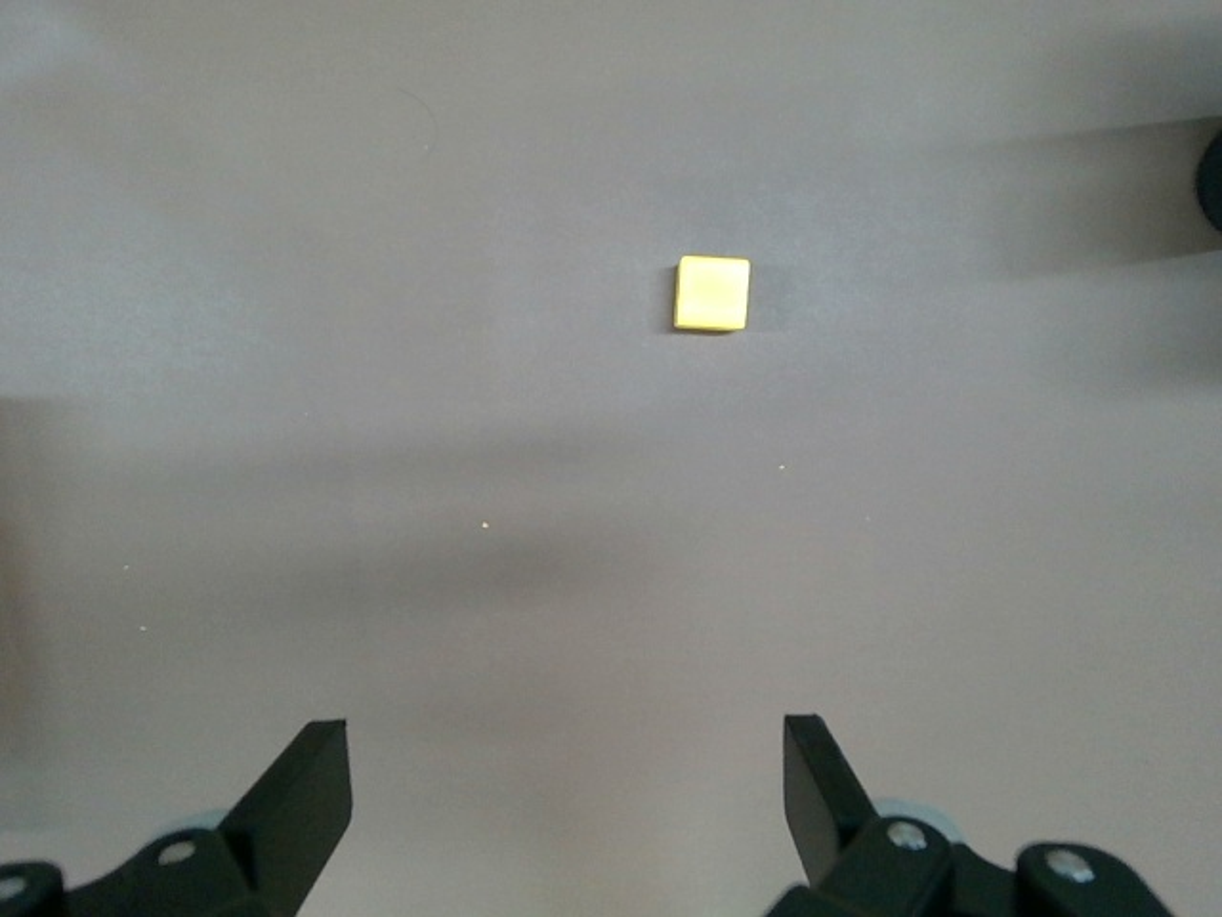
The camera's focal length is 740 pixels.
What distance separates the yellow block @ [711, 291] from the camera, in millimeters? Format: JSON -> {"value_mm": 527}
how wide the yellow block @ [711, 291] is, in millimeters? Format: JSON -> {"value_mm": 50}
